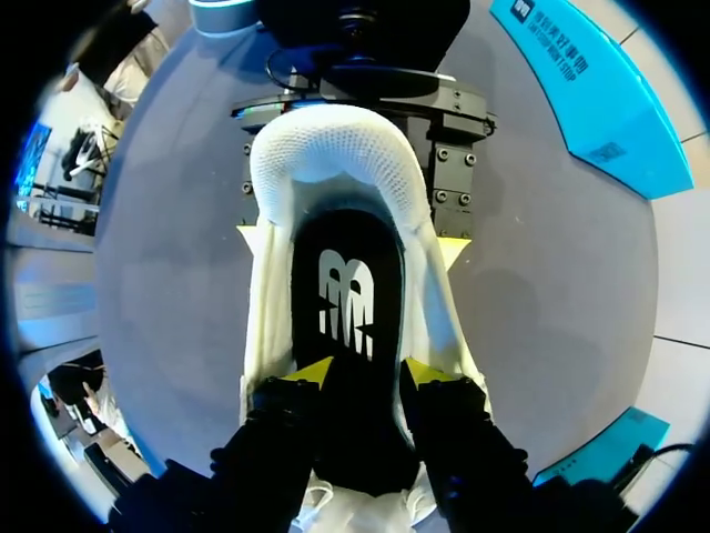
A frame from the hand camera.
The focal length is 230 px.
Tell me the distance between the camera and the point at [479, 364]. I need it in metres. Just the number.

0.162

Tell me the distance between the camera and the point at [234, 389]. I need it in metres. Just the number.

0.157

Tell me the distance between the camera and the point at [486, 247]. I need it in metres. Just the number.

0.162

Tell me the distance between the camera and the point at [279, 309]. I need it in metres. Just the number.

0.088

